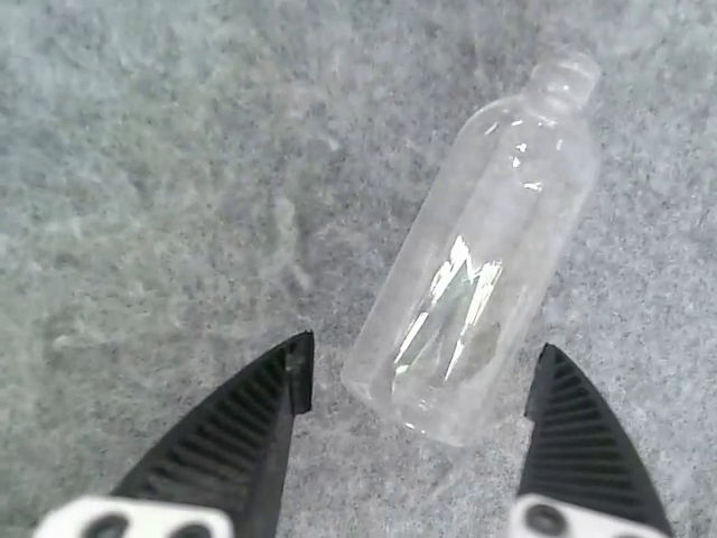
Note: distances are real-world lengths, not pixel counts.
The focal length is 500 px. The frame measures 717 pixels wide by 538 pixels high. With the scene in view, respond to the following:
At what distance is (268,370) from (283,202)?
5.6cm

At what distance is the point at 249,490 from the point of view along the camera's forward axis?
0.08 metres

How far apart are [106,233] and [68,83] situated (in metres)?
0.04

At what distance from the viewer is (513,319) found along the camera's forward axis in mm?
181

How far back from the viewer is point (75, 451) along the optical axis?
0.462 feet

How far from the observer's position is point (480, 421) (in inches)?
7.19

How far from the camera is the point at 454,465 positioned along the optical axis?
0.597 feet

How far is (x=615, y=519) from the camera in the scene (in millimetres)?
75

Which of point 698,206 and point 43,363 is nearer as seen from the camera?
point 43,363

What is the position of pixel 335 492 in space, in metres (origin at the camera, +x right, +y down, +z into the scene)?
(-0.011, 0.074, 0.168)

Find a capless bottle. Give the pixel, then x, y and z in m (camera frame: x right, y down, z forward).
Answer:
(481, 258), at (0.039, -0.004, 0.173)

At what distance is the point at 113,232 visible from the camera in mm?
137

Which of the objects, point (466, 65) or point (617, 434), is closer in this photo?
point (617, 434)

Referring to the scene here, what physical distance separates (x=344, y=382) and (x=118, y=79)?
108 millimetres

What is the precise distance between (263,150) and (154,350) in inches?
2.55

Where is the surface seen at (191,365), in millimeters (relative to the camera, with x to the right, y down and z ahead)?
(-52, 28, 147)

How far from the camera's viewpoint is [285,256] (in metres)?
0.15
